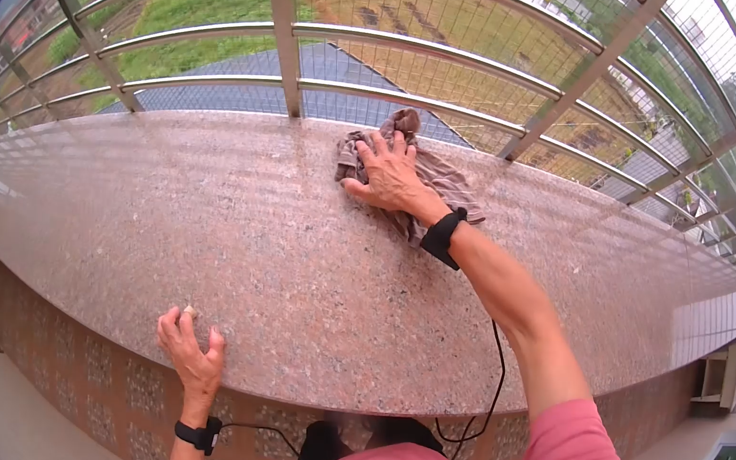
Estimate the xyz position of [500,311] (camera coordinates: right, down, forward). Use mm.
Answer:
(146, 90, 292)

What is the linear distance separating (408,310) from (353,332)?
86mm

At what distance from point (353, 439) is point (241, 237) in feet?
3.504

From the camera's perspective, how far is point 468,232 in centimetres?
33.5

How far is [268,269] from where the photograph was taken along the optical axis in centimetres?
41.2

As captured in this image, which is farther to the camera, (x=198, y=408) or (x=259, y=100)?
(x=259, y=100)

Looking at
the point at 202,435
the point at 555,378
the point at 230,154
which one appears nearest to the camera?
the point at 555,378

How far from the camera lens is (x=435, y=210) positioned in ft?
1.215

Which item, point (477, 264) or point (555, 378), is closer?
point (555, 378)

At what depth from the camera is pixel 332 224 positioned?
1.453 feet

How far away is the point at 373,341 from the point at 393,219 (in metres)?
0.187

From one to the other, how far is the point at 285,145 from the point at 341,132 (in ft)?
0.328

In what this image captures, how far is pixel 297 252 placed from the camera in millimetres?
425

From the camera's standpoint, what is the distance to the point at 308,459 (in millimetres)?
840

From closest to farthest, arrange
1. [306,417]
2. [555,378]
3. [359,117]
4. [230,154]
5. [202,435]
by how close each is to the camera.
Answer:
[555,378], [202,435], [230,154], [359,117], [306,417]

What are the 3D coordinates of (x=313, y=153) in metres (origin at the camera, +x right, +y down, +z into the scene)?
(-0.092, -0.129, 0.476)

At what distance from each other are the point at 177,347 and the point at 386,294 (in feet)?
1.034

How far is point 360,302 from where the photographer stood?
0.413 meters

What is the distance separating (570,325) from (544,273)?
0.389 feet

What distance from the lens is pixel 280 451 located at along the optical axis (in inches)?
37.81

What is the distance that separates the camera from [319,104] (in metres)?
0.502

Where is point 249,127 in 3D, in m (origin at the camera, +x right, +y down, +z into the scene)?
(-0.217, -0.188, 0.483)

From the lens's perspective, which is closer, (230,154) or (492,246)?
(492,246)
